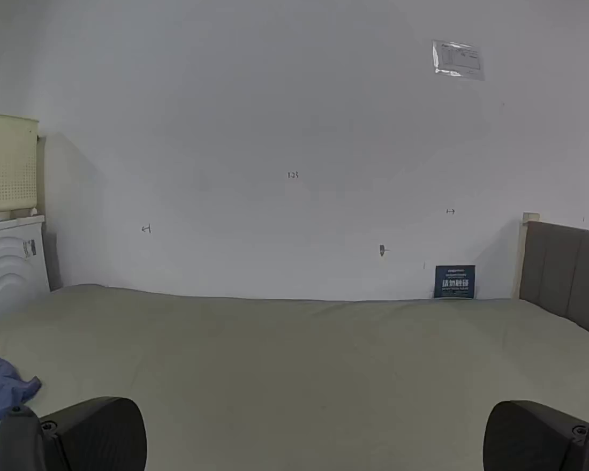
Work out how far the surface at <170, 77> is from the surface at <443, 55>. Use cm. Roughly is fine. Estimated: 113 cm.
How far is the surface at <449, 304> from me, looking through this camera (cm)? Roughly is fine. About 97 cm.
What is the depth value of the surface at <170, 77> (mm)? It's roughly 1131 mm from the lens.
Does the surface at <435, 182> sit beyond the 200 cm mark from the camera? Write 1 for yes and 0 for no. 0
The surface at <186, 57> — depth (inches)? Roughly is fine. It's 44 in away.
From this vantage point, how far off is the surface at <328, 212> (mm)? 1120 mm, roughly.
